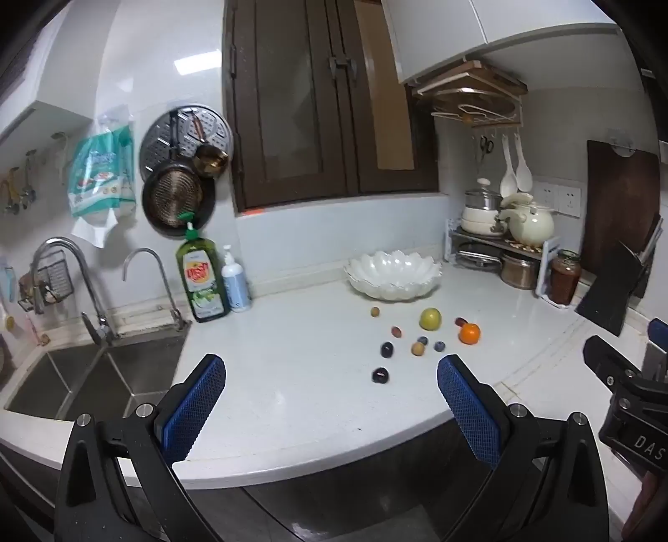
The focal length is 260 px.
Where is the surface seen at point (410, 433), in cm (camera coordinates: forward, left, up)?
(31.3, -11.4, -22.0)

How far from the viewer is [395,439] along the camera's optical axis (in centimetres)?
30.7

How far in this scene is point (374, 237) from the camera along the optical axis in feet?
2.727

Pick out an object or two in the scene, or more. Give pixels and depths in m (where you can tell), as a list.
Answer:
- empty white scalloped bowl (393,275): 0.794 m
- steel sink (84,375)
- green apple (430,319): 0.508 m
- white counter (292,367): 0.455 m
- dish soap bottle (201,279): 0.600 m

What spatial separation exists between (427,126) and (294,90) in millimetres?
513

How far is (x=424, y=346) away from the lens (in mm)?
473

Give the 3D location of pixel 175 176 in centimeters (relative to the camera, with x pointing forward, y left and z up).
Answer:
(54.1, 40.7, 27.9)

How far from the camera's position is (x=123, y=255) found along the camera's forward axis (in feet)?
1.937

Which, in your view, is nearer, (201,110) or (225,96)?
(201,110)

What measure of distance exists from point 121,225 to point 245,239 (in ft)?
1.334

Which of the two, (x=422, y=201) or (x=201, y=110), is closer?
(x=201, y=110)

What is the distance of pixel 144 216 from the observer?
0.580m

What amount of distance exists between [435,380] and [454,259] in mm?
630

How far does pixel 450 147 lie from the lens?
79.3 cm

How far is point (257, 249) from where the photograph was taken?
733 millimetres

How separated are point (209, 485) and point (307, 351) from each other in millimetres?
316

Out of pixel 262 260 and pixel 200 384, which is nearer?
pixel 200 384

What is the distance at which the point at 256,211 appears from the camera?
0.733 meters
